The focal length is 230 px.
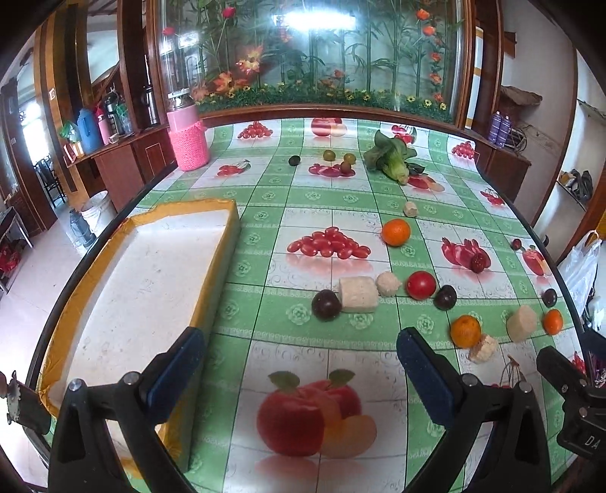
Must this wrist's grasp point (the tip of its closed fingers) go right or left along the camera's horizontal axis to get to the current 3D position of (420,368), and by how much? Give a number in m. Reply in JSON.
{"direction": "right", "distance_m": 0.051}

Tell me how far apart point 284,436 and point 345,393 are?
0.193 ft

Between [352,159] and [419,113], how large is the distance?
1059 mm

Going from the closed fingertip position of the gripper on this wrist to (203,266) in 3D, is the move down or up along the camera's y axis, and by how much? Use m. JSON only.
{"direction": "up", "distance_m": 0.029}

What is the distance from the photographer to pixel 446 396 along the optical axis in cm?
5.8

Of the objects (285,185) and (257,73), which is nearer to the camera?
(285,185)

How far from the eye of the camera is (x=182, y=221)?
29.2 centimetres

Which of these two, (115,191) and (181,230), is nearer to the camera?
(181,230)

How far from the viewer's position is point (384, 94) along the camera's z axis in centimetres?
100.2

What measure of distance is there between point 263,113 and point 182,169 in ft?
2.741

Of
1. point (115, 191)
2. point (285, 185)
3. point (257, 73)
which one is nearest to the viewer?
point (285, 185)

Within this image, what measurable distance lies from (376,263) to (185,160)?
0.439m

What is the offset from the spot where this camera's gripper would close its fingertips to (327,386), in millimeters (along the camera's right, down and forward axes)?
(23, 64, 34)

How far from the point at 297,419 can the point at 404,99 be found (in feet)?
4.858

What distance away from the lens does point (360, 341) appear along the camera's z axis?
19.2 cm

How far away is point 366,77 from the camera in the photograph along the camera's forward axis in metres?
0.954

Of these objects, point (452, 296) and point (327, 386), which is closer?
point (327, 386)

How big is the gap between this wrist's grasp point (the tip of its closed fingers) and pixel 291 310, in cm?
8.7

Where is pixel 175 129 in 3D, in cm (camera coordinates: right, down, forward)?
(-25.7, -27.4, 37.7)

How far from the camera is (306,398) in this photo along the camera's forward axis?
158mm

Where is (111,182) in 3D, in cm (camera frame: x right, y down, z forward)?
(-132.7, -55.7, 118.0)

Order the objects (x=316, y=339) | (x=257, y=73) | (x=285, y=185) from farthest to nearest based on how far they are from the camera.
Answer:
(x=257, y=73)
(x=285, y=185)
(x=316, y=339)

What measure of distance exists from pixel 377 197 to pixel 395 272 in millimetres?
155

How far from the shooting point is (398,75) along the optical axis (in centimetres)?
91.9

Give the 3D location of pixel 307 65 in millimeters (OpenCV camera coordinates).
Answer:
(45, -1060, 927)

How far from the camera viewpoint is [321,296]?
20.0 cm

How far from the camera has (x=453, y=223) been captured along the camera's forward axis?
0.309m
